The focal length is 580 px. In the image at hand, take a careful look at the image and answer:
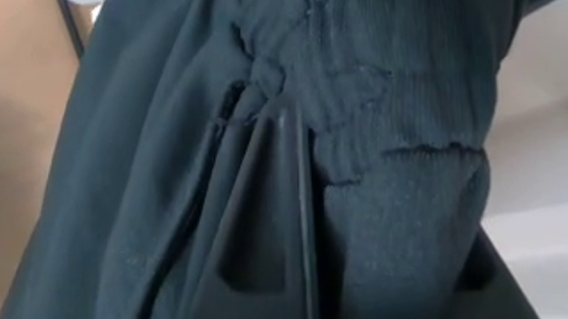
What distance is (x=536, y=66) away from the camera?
0.723 m

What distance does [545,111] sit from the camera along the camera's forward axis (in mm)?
743

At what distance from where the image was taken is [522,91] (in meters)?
0.762

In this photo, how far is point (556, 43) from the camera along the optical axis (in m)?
0.680

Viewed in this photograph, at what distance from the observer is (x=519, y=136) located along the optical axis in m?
0.801

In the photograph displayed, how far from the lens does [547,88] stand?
0.723m

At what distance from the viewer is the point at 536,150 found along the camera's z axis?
0.785m

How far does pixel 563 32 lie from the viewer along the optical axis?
667 mm
